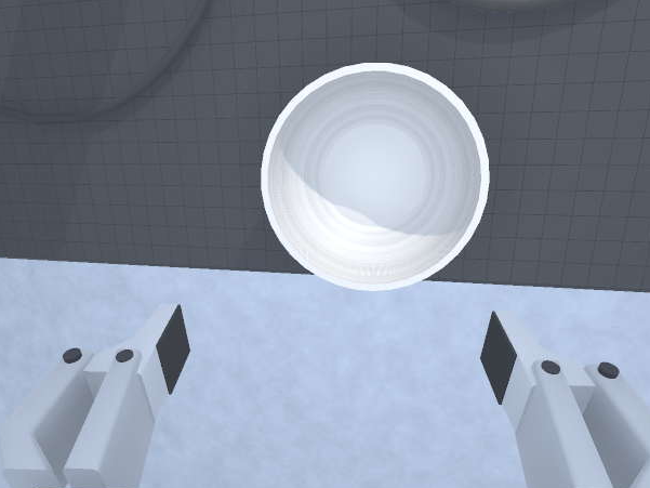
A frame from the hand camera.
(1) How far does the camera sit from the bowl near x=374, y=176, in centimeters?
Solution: Around 19.9 centimeters.
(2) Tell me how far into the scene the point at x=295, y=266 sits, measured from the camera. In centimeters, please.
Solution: Around 22.3 centimeters.
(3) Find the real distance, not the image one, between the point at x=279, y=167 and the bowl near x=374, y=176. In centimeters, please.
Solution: Around 4.6 centimeters.
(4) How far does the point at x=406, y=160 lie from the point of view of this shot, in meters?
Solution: Around 0.194 meters.
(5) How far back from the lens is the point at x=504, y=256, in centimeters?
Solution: Around 20.2 centimeters.
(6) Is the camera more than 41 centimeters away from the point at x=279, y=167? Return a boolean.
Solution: False
